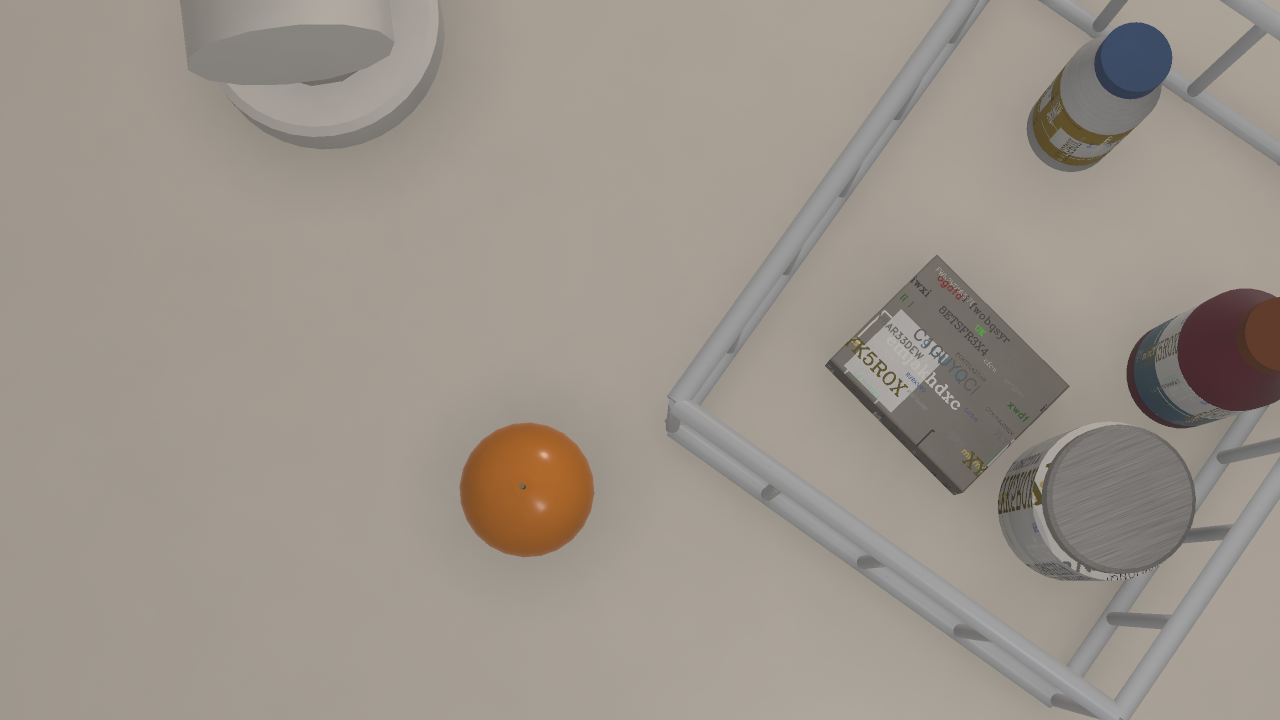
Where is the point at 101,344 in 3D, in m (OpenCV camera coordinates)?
(-0.260, -0.007, 0.970)

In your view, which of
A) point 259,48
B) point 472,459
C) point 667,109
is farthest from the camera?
point 667,109

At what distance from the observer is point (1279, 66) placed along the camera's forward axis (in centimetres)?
98.3

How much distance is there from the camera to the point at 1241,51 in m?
0.889

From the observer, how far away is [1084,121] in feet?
2.918

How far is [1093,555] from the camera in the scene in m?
0.845

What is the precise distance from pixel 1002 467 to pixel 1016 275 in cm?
9.3

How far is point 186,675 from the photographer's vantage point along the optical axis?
37.46 inches

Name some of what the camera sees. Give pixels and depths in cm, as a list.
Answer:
- bottle (1099, 97): 86.8 cm

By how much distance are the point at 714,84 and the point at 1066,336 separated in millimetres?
210

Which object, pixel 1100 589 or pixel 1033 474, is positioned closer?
pixel 1033 474

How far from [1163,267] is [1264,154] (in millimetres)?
73

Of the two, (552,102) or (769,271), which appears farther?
(552,102)

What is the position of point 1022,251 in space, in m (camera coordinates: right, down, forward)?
(0.185, -0.052, 0.973)

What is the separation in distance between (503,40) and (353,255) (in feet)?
0.422

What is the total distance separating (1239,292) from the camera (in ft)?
2.804

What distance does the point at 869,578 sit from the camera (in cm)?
94.7

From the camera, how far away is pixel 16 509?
961mm
